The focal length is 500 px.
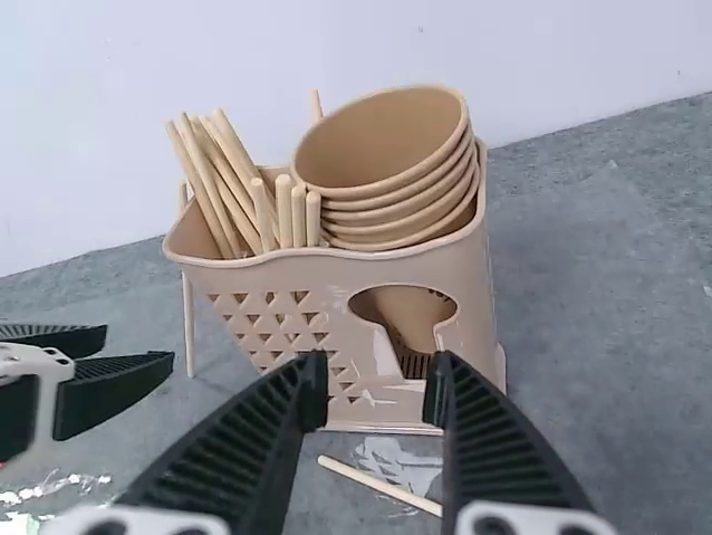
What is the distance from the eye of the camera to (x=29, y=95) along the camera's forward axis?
45.4 centimetres

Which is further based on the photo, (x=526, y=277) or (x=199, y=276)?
(x=526, y=277)

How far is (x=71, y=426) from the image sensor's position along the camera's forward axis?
0.211 m

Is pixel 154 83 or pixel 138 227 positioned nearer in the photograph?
pixel 154 83

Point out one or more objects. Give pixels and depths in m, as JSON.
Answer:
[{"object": "basket", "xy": [333, 299], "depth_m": 0.227}, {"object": "loose chopstick", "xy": [372, 484], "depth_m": 0.294}]

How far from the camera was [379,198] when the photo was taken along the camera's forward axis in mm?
180

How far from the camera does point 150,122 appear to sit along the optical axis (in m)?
0.477

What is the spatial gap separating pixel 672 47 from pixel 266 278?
1.475ft

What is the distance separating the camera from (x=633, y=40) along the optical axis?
0.447 meters

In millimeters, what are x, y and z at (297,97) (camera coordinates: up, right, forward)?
(157, -54, 468)

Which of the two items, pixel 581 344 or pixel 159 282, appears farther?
pixel 159 282

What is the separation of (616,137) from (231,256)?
0.383m

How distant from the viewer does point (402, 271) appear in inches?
7.96

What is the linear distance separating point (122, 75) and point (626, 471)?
0.480m

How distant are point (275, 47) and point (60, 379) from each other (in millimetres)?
333

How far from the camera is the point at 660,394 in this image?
286mm

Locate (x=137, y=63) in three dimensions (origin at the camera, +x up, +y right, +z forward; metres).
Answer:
(0.176, -0.188, 0.441)

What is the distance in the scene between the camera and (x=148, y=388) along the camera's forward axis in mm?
237
